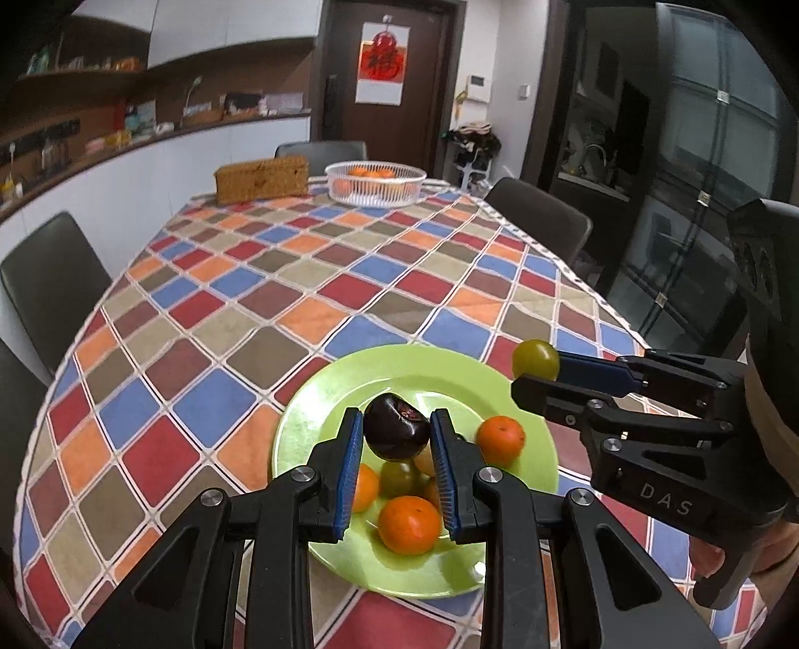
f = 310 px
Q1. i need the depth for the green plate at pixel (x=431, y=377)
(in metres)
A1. 0.279 m

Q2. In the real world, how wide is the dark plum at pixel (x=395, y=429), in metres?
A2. 0.029 m

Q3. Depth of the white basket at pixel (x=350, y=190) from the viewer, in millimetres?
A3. 689 mm

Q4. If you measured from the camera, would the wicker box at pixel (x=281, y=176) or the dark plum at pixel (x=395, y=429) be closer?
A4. the dark plum

